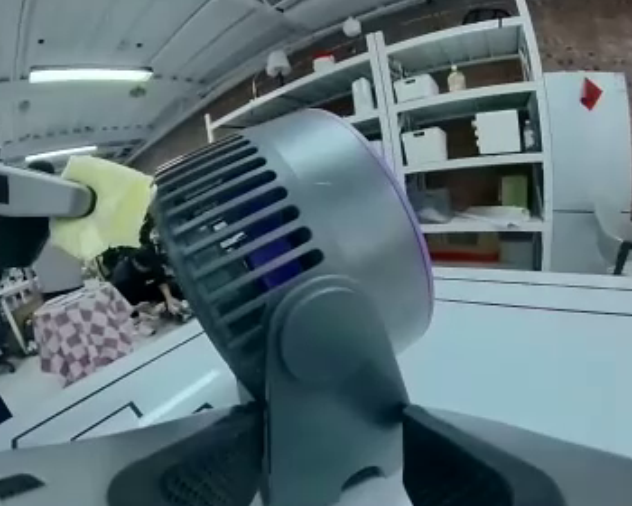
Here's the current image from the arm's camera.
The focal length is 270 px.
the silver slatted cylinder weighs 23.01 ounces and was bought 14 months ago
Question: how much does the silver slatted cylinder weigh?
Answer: 23.01 ounces

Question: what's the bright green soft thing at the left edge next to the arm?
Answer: the soft thing by the arm is pale yellow, not bright green, and it looks like a cloth or sponge.

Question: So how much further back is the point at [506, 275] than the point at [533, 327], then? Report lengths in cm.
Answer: About 12.2 centimetres

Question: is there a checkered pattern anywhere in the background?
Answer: yes, on the left

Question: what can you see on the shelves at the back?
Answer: white boxes, a bottle, some other items

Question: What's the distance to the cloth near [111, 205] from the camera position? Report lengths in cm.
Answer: About 18.4 centimetres

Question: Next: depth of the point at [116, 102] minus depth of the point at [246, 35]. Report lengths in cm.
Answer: About 68.5 centimetres

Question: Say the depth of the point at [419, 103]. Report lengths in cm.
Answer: About 161.9 centimetres

